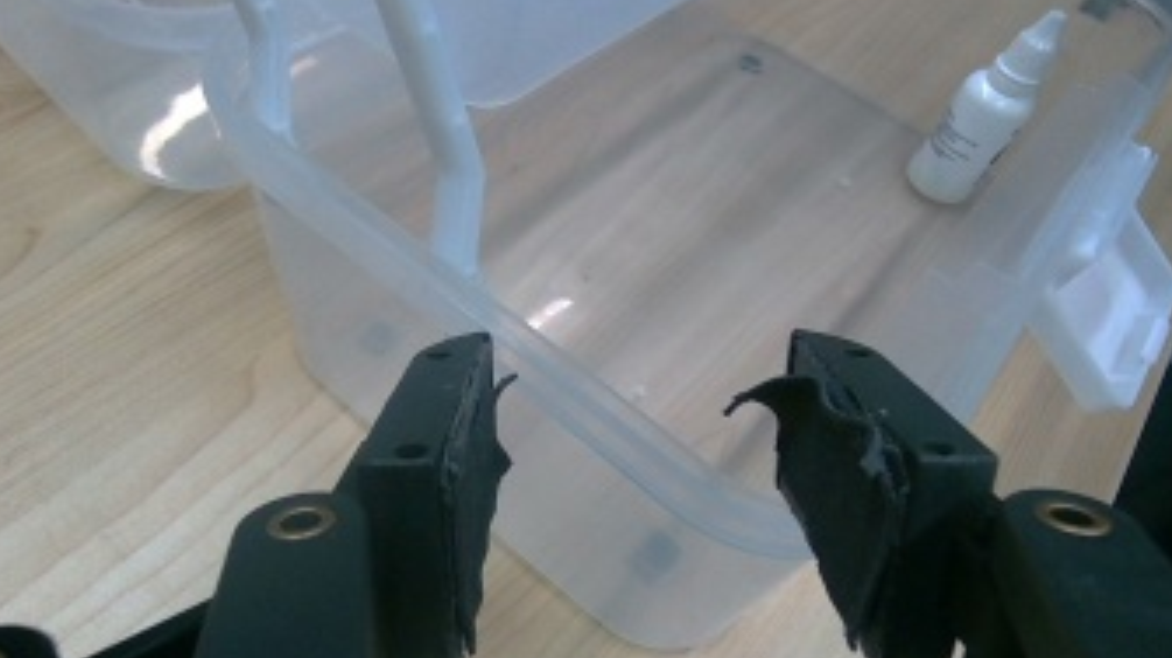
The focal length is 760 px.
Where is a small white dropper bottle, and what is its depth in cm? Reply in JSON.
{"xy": [981, 120], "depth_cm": 31.6}
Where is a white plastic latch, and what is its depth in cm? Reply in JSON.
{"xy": [1110, 309], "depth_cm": 23.2}
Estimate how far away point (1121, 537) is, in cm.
6.9
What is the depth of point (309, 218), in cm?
16.6
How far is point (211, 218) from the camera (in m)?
0.280
